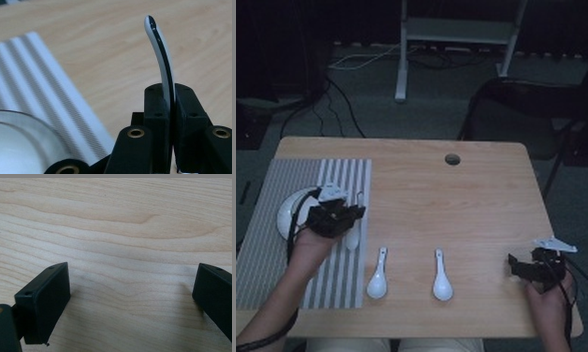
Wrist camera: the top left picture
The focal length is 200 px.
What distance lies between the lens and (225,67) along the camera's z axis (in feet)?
0.989

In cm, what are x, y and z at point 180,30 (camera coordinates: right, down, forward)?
(11.5, -10.2, 35.5)

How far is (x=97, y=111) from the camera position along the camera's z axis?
263 millimetres

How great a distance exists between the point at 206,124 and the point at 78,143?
0.188m

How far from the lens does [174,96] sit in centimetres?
9.2

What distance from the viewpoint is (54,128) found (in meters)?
0.251

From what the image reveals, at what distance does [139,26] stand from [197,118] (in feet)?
1.020

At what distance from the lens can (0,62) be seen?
315 millimetres

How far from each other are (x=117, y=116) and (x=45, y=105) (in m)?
0.092

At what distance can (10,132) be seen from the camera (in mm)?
174

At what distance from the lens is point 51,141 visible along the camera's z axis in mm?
184

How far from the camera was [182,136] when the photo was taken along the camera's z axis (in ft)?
0.250

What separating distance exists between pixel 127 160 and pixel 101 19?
0.346m

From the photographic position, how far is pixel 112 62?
12.29 inches

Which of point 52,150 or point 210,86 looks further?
point 210,86

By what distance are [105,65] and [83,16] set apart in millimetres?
125

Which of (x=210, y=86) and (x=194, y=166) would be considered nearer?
(x=194, y=166)

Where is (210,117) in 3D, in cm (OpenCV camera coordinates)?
(12.6, 4.0, 25.2)

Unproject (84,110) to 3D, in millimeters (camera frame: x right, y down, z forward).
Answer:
(-38, 30, 263)

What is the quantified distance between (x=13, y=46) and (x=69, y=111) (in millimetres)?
150

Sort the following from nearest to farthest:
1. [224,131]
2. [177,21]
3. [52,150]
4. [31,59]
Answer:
[224,131] → [52,150] → [31,59] → [177,21]

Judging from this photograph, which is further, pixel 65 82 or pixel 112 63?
pixel 112 63

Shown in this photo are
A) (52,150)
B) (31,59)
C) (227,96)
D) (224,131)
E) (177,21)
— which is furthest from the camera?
(177,21)
